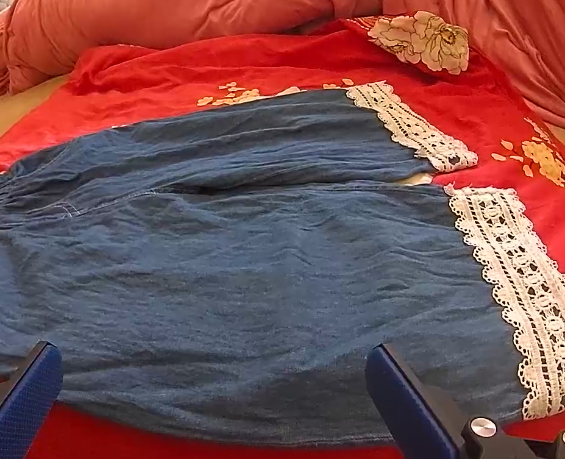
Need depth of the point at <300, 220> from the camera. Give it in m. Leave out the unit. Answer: 0.274
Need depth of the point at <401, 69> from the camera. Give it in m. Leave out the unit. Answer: 0.538
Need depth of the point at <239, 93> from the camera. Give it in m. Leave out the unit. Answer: 0.516
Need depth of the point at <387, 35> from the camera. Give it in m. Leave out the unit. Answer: 0.521
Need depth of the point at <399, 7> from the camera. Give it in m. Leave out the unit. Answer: 0.536
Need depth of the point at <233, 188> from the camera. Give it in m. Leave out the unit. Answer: 0.317
